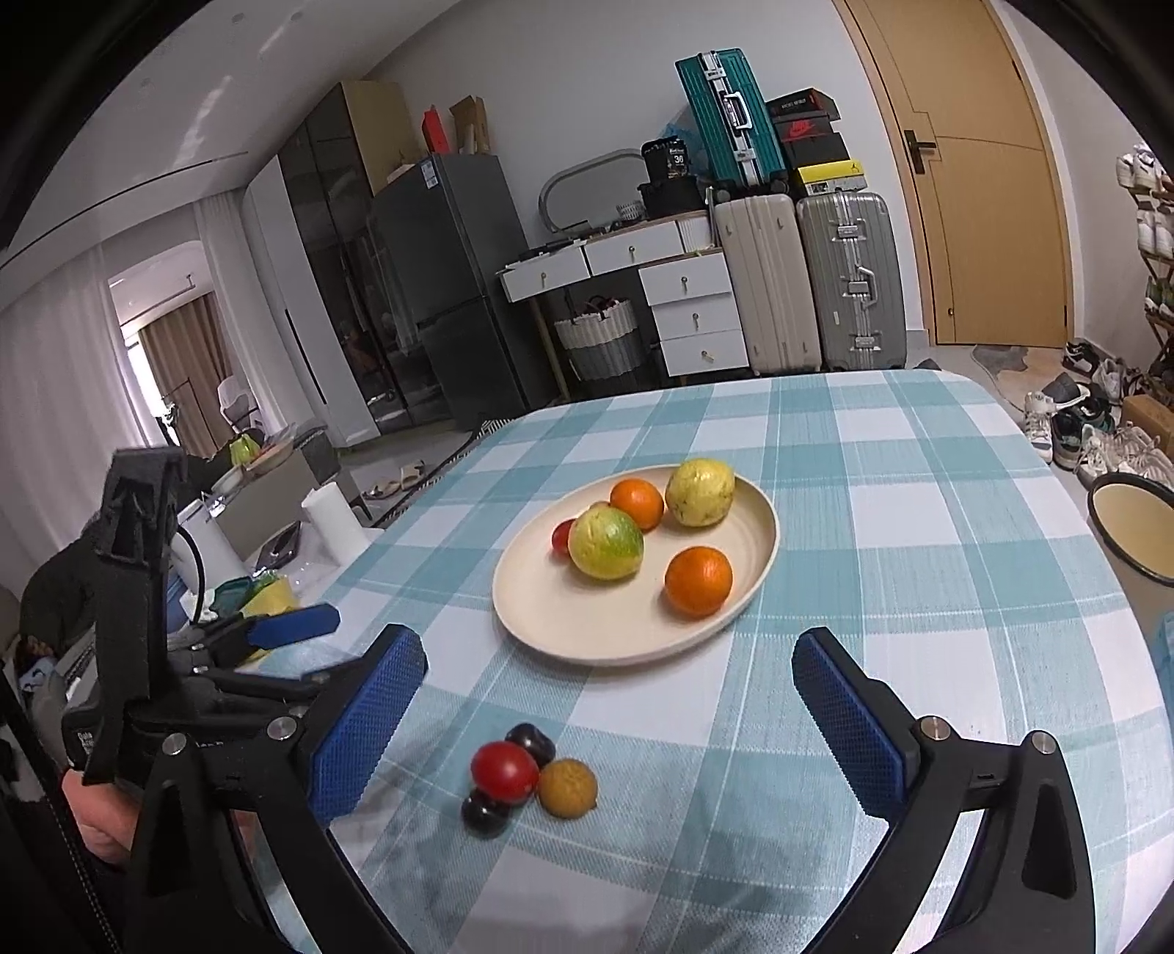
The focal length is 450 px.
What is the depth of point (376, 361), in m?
2.73
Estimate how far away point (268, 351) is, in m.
2.70
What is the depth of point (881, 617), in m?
0.23
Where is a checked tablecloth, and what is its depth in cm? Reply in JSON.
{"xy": [918, 514], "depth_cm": 28.9}
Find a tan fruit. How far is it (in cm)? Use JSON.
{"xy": [567, 787], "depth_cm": 18.1}
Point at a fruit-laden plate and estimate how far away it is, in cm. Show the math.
Pixel: (588, 624)
Opposite edges: (495, 614), (778, 520)
Size in the image = √((778 - 495)² + (614 - 520)²) = 298 px
Real size ≈ 20.6 cm
Depth = focal length · real size / size in the image = 450 · 20.6 / 298 = 31.1 cm
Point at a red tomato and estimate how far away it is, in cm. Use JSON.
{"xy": [503, 769], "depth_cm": 18.5}
